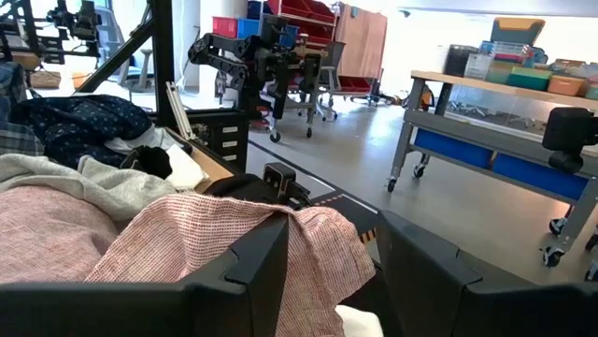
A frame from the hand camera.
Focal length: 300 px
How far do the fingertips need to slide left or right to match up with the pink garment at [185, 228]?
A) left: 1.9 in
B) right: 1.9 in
A
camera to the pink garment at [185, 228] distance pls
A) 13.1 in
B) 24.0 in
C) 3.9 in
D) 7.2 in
C
